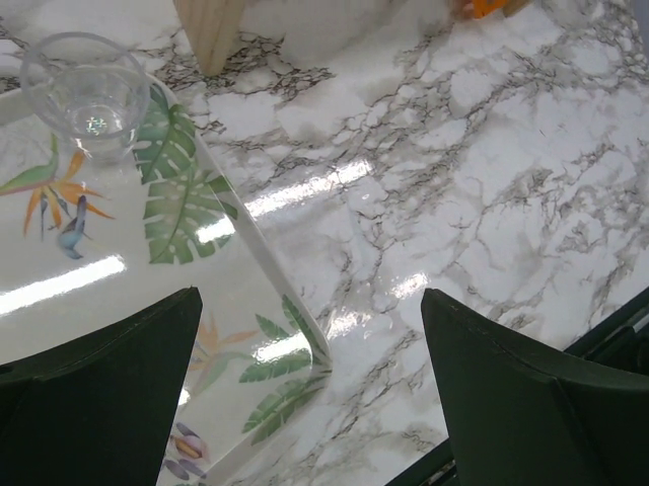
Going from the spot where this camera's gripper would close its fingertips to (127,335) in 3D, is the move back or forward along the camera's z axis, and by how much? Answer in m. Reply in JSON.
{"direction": "back", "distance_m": 0.052}

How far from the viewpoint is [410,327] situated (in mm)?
391

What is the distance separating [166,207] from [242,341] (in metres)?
0.121

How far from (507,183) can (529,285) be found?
4.80 inches

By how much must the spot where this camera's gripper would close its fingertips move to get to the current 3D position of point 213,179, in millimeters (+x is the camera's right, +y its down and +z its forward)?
(-84, -73, 165)

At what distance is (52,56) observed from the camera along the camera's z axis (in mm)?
281

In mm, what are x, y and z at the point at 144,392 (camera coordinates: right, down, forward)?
(-48, 38, 105)

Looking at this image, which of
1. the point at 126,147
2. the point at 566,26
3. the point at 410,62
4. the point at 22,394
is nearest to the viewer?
the point at 22,394

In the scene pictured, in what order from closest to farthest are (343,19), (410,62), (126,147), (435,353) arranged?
(435,353) → (126,147) → (343,19) → (410,62)

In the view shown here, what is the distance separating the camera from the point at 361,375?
0.365m

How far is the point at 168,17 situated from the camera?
0.320 meters

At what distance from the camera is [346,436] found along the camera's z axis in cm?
35.4

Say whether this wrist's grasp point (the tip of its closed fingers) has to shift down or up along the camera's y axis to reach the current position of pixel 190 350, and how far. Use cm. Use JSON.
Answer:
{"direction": "down", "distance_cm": 1.8}

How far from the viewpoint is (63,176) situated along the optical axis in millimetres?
276

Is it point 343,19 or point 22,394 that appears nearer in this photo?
point 22,394

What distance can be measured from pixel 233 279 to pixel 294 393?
0.109 m

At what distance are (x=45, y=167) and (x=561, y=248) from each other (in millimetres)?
537

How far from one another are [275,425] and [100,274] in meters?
0.176

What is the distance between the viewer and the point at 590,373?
71mm

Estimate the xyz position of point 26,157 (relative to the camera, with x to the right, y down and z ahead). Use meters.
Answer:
(-0.205, -0.062, 0.268)

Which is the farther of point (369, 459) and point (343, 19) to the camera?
point (343, 19)

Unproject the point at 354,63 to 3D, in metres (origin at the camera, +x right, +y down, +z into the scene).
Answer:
(0.027, -0.182, 0.390)

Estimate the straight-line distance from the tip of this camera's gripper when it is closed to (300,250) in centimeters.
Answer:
20.3

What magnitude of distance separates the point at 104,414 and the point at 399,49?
0.428 m

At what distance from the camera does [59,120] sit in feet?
0.904

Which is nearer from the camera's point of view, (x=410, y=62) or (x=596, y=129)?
(x=410, y=62)

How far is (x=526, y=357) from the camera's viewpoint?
82 millimetres
